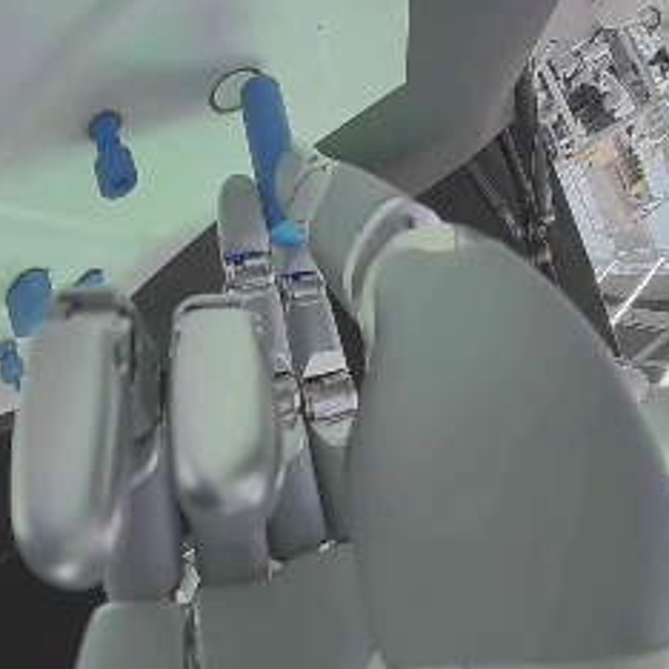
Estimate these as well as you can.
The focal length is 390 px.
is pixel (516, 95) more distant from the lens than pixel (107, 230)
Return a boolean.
True

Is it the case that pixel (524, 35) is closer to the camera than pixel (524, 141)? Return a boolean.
True

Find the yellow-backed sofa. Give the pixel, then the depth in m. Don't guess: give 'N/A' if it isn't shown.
N/A

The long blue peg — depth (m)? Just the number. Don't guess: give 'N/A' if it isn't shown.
0.130

